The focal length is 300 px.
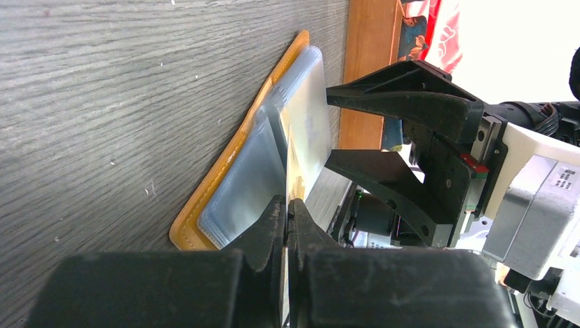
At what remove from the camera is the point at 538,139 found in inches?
5.56

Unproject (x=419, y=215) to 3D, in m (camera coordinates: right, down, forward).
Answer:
(0.086, 0.034, 0.200)

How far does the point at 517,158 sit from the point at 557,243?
0.050 meters

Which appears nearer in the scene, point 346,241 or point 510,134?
point 510,134

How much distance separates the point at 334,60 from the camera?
11.59 inches

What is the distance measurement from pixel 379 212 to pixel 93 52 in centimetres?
43.2

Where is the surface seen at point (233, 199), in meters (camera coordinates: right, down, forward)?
(-0.025, 0.016, 0.137)

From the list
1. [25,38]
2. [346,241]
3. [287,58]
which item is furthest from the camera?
[346,241]

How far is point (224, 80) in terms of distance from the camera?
0.133 m

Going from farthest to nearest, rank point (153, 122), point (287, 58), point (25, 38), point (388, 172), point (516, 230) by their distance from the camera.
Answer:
point (388, 172), point (287, 58), point (516, 230), point (153, 122), point (25, 38)

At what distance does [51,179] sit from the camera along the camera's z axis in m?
0.072

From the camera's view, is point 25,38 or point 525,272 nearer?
point 25,38

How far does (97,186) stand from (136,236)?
0.076 ft

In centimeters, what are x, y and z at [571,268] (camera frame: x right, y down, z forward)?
(11.3, 4.2, 12.0)

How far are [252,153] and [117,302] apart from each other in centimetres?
11.8

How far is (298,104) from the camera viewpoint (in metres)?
0.175

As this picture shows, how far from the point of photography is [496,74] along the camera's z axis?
59.0 cm

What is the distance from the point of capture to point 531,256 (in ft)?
0.403

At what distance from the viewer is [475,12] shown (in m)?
0.556

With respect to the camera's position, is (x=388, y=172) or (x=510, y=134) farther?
(x=388, y=172)

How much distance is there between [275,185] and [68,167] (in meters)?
0.107

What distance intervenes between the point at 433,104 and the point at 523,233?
0.082 metres

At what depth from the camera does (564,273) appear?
12.5 cm
